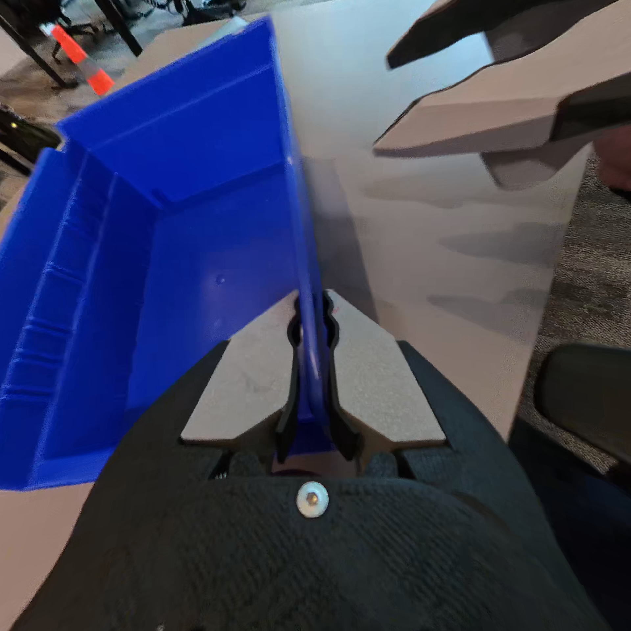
How far is the surface at x=593, y=488 from the surface at x=414, y=416?
(A) 576 mm
(B) 340 mm
(C) 201 mm
Answer: (B)
Tell me how far into the scene the surface at x=568, y=93 sits, measured from the camera.
(A) 307 mm
(B) 150 mm
(C) 36 mm
(D) 73 mm
Answer: (D)
Distance of the surface at x=593, y=488 from the lens?
(A) 49 mm
(B) 148 mm
(C) 258 mm
(D) 85 mm
Answer: (C)
i need the depth for the surface at x=104, y=157
(A) 137 mm
(B) 258 mm
Answer: (B)
Is the surface at x=414, y=416 located more distant from the camera compared to the surface at x=189, y=212?
(A) Yes
(B) No
Answer: (B)
Tell me the distance from the viewpoint to the surface at x=572, y=22.
(A) 212 mm
(B) 449 mm
(C) 100 mm
(D) 951 mm
Answer: (C)
What's the depth to the surface at x=128, y=517?
(A) 25 mm
(B) 51 mm
Answer: (B)
